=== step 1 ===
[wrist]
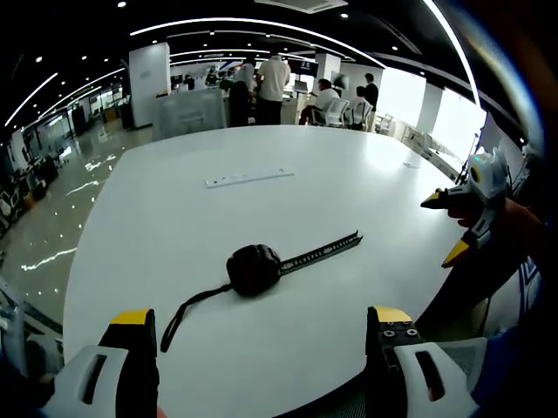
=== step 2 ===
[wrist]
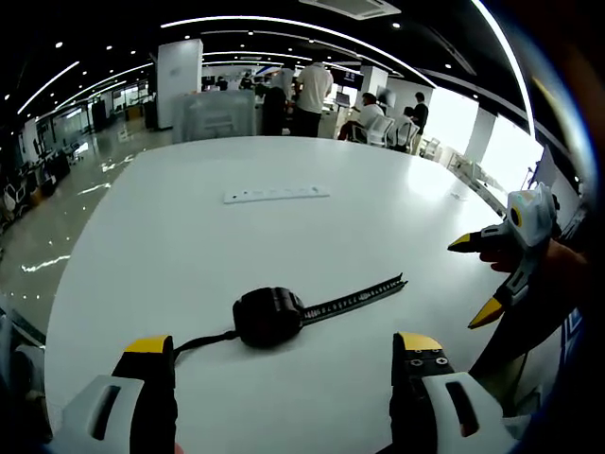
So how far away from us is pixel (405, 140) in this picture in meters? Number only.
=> 2.518
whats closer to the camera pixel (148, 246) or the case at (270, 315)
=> case at (270, 315)
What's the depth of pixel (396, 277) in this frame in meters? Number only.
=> 0.334
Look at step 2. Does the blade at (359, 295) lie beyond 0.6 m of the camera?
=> No.
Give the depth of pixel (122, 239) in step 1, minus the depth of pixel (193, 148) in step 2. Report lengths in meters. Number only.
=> -0.366
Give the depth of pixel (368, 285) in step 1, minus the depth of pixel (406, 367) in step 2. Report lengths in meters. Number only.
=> 0.250
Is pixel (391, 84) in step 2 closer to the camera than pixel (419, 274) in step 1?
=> No.
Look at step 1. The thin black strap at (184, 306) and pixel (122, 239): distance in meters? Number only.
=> 0.264
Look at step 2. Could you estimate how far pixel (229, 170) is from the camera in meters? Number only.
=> 0.583
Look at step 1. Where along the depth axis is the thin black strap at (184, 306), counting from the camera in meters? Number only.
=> 0.271
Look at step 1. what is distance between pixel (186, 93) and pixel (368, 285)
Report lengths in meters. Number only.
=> 1.268
